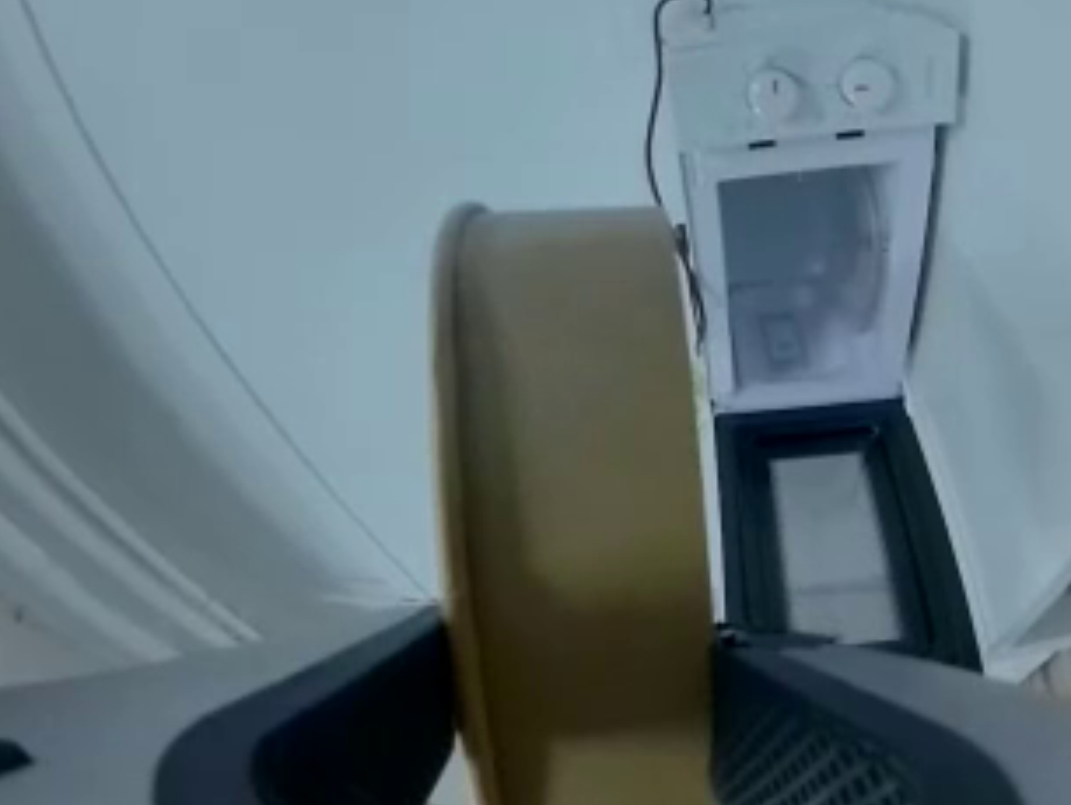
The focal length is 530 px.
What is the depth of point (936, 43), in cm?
40.6
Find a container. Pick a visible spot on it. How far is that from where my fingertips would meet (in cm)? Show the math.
Where the fingertips would meet: pixel (546, 608), depth: about 10.7 cm
Container: pixel (579, 519), depth: about 9.9 cm
Ahead = object depth - fingertip depth = 9.9 - 10.7 = -0.8 cm
Right of the fingertips: about 0.7 cm
Down from the fingertips: about -2.2 cm
Straight-line distance = sqrt(ahead^2 + right^2 + down^2) = sqrt((-0.8)^2 + 0.7^2 + (-2.2)^2) = 2.4 cm
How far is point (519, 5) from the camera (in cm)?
72.9
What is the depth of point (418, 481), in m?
1.624
